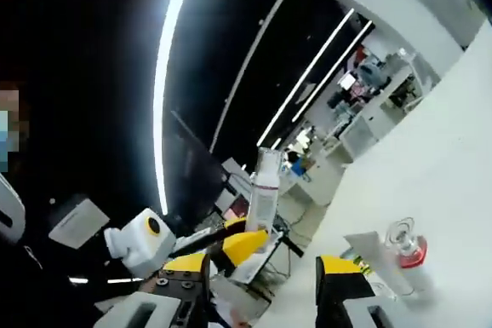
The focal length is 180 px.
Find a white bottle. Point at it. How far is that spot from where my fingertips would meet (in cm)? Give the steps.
Where the fingertips would meet: pixel (270, 245), depth ≈ 12.8 cm
White bottle: pixel (265, 189), depth ≈ 18.7 cm
Forward = object depth - fingertip depth = 18.7 - 12.8 = 5.9 cm
Right of the fingertips ≈ -0.1 cm
Down from the fingertips ≈ -3.8 cm
Total distance = √(forward² + right² + down²) = √(5.9² + (-0.1)² + (-3.8)²) = 7.0 cm
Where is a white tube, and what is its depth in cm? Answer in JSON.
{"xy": [368, 255], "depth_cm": 17.8}
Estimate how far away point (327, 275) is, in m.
0.077
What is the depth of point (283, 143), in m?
5.580
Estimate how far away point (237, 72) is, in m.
2.849
